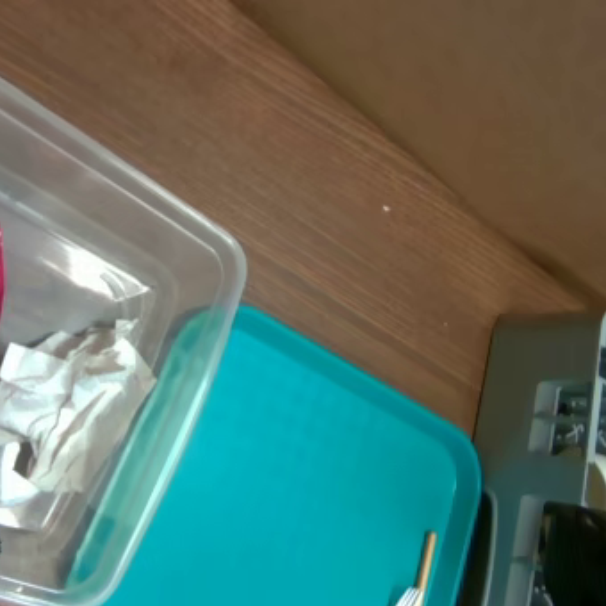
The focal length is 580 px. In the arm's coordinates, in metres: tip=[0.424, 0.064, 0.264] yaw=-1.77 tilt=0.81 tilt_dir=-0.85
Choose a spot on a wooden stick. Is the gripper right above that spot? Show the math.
Wooden stick: pixel (432, 535)
Where the gripper would land: (17, 446)
Gap right in the image ≈ 0.322 m
Gap up in the image ≈ -0.080 m
Image right, in the arm's axes = (cos(yaw), sin(yaw)) = (cos(-1.77), sin(-1.77)) = (-0.198, -0.980)
Image up, in the arm's axes = (-sin(yaw), cos(yaw)) = (0.980, -0.198)
Move = gap right × image right + gap up × image up = 0.322 × (-0.198, -0.980) + (-0.080) × (0.980, -0.198) = (-0.142, -0.300) m
Goal = tip + move = (0.424, 0.064) + (-0.142, -0.300) = (0.282, -0.236) m
Length of the move = √((-0.142)² + (-0.300)²) = 0.332 m
Lined up (within 0.02 m)? 0.332 ≥ 0.02, so no
